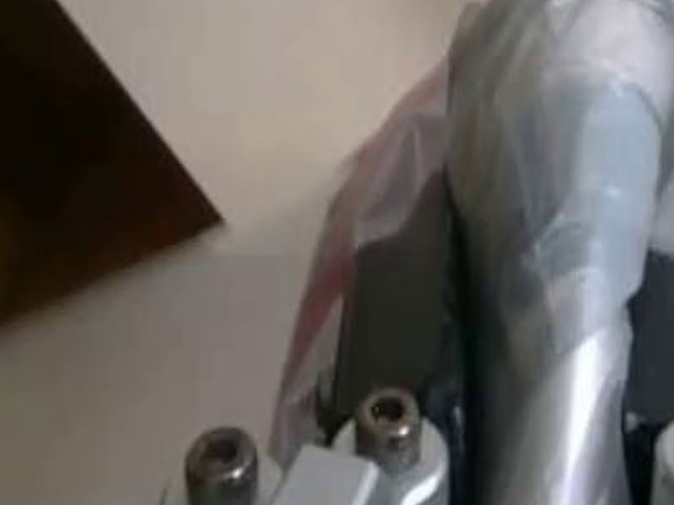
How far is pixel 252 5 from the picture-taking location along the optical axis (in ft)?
0.910

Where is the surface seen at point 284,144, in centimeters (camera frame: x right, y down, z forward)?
(-1.8, -3.0, 30.5)

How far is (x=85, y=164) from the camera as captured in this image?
568mm

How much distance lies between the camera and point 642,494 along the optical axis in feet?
0.324

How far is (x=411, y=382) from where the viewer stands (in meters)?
0.105

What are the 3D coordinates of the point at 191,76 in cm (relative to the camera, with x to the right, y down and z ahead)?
(-4.9, -4.5, 28.9)

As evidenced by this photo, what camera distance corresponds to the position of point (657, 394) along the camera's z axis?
0.101 metres

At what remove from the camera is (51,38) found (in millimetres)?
649

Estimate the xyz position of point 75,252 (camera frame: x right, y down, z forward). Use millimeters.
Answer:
(-149, 0, 499)

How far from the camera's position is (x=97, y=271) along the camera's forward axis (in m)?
0.460

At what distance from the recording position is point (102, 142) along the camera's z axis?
1.868ft

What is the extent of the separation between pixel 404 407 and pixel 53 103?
0.615 meters

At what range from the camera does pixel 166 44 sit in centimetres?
28.4
